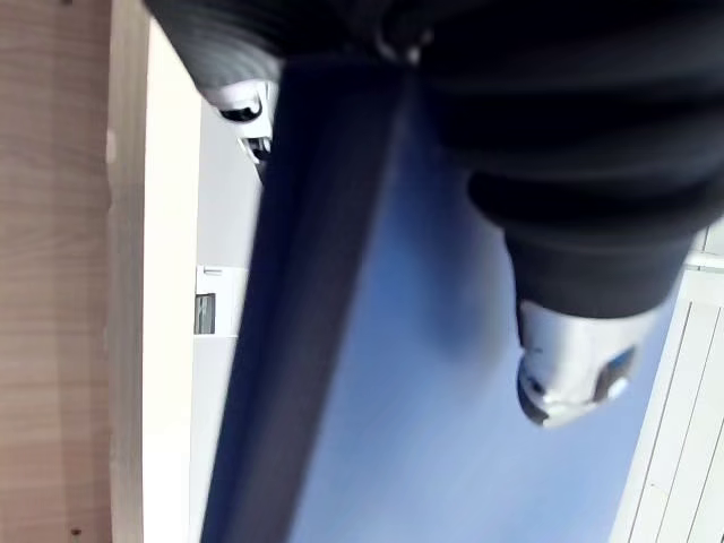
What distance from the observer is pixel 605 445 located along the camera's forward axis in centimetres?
14.8

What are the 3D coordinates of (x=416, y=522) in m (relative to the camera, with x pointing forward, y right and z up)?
(0.092, 0.012, -0.065)

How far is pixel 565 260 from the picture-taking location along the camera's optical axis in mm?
56

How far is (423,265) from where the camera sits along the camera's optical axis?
7.5cm

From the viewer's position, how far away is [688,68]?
0.03 m

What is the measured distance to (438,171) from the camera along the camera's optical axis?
0.07 metres

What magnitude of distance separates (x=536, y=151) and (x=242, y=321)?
7.1cm

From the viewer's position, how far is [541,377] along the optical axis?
7.8 centimetres

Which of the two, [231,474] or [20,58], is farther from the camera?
[20,58]

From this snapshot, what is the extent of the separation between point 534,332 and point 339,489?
0.179 ft

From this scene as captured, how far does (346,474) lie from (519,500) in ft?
0.29

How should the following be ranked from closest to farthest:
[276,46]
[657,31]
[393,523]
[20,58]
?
[657,31]
[276,46]
[393,523]
[20,58]

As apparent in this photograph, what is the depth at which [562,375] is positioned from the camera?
0.247 ft

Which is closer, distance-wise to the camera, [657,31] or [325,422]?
[657,31]

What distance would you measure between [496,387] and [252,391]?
0.220 feet

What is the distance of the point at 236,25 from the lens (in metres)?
0.06

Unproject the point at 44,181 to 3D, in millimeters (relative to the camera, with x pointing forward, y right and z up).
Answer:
(405, -390, 117)

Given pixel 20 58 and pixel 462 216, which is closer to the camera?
pixel 462 216

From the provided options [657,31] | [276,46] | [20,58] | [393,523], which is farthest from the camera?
[20,58]

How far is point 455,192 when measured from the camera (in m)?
0.07

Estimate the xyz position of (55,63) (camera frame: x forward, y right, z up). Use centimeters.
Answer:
(39.3, -36.9, 25.2)

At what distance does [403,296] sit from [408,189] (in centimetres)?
2.3
